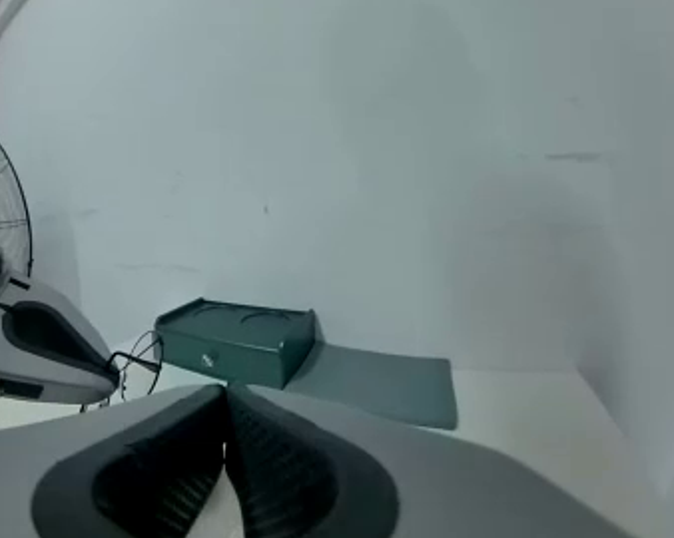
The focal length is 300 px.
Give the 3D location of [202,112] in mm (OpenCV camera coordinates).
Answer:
(-251, -315, 507)

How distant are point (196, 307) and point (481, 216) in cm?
52.3

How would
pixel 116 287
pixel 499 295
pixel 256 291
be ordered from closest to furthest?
pixel 499 295 → pixel 256 291 → pixel 116 287

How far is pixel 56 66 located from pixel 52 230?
0.589 metres

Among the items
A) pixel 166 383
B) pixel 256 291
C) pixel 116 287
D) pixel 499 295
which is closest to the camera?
pixel 166 383

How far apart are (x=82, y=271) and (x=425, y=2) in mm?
1057

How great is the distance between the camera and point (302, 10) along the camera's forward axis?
1.407 feet

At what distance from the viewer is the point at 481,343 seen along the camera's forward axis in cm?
49.5

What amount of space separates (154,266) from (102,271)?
223 millimetres

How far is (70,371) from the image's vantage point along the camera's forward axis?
0.141m

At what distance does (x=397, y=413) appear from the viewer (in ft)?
1.265

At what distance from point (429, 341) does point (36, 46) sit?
156.0 centimetres

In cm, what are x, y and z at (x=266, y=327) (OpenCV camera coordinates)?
(-11.1, 9.8, 48.6)

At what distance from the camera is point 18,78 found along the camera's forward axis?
617 millimetres

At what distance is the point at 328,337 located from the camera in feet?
1.797

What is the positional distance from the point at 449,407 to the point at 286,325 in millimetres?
264

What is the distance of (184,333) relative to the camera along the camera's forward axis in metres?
0.450

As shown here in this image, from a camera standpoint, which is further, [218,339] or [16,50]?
[16,50]

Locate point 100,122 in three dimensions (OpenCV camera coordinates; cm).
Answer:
(-60.0, -39.1, 56.6)

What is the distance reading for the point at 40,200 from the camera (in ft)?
2.257

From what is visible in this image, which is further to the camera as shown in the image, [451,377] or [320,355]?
[320,355]

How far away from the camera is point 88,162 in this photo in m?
0.599
